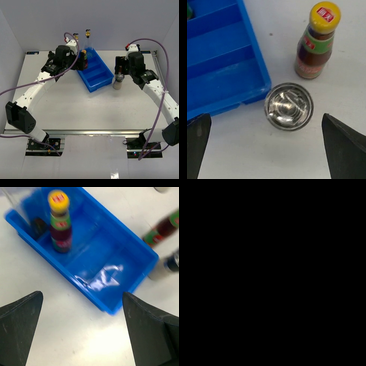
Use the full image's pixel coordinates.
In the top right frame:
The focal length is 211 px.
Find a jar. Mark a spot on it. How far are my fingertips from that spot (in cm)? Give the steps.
Where the fingertips would meet: pixel (265, 119), depth ≈ 14.9 cm
Jar: pixel (289, 106), depth ≈ 26.6 cm
Ahead = object depth − fingertip depth = 26.6 − 14.9 = 11.7 cm
Right of the fingertips ≈ 2.5 cm
Down from the fingertips ≈ -0.3 cm
Total distance = √(ahead² + right² + down²) = √(11.7² + 2.5² + (-0.3)²) = 12.0 cm
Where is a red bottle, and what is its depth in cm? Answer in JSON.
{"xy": [317, 41], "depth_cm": 25.7}
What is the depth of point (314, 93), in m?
0.400
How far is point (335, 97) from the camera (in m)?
0.396
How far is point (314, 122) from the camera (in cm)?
39.1
